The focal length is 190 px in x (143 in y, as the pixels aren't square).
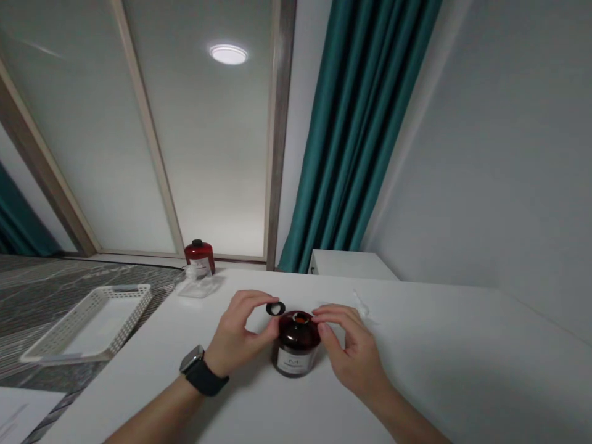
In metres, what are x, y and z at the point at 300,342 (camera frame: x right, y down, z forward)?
(0.006, 0.232, 0.278)

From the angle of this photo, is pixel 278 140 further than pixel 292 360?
Yes

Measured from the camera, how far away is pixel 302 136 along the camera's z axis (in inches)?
44.04

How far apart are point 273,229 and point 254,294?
1.192m

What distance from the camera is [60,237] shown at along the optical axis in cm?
155.7

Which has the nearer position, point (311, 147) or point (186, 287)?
point (186, 287)

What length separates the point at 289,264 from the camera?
58.97 inches

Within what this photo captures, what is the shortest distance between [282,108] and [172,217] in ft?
4.267

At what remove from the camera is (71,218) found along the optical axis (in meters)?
1.499

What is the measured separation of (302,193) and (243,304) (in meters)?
0.984

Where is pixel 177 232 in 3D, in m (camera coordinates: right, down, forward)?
(-1.069, 0.125, 1.637)

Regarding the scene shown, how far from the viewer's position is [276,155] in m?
1.132

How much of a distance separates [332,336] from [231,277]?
37.9 cm

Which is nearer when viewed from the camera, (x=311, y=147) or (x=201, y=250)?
(x=201, y=250)

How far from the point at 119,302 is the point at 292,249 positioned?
3.257 ft

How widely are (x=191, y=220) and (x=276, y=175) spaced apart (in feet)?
3.521

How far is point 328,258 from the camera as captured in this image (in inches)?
47.47

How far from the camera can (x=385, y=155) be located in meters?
1.051

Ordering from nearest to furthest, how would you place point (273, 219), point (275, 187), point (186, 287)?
point (186, 287) < point (275, 187) < point (273, 219)

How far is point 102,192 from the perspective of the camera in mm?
1386

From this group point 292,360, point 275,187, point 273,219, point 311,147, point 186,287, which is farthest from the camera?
point 273,219

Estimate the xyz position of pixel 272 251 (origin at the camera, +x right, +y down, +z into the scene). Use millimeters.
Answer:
(-198, 322, 1552)

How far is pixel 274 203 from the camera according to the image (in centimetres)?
132.3
